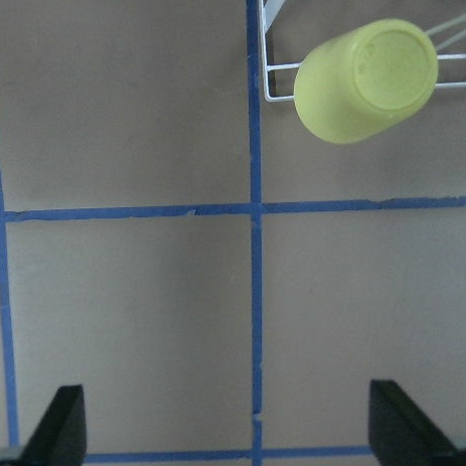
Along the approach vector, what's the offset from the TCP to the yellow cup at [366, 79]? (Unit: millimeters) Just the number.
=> 120
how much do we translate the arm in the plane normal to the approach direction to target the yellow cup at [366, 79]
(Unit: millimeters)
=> 88 to the right, then 128 up
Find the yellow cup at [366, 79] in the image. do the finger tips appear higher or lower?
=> lower
